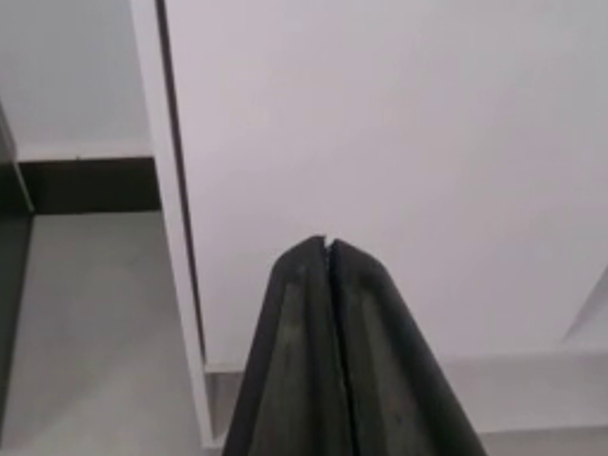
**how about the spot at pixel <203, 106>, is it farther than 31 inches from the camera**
nope

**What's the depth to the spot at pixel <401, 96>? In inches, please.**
12.5 inches

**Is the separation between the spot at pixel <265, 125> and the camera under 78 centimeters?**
yep

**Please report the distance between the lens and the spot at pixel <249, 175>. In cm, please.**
34.4 centimeters

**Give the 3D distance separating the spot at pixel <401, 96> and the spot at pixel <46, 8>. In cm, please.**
32.0 centimeters

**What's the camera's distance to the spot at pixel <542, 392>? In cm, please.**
57.8 centimeters

